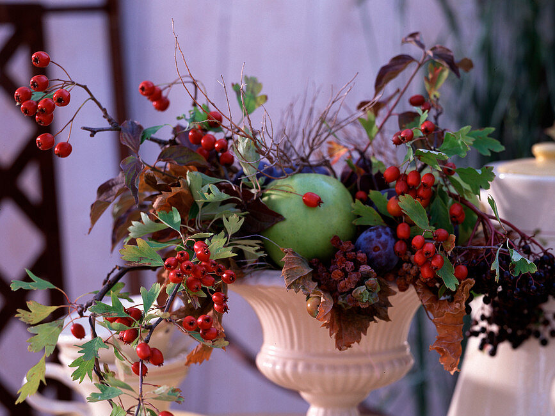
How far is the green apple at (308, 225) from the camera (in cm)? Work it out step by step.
Endpoints: (262, 233), (355, 233)
Actual span ≈ 7.8 cm
Apparent span = 355 - 262 = 93 px
Focal length ≈ 1830 px
Depth = focal length * actual span / apparent span = 1830 * 7.8 / 93 = 153.5 cm
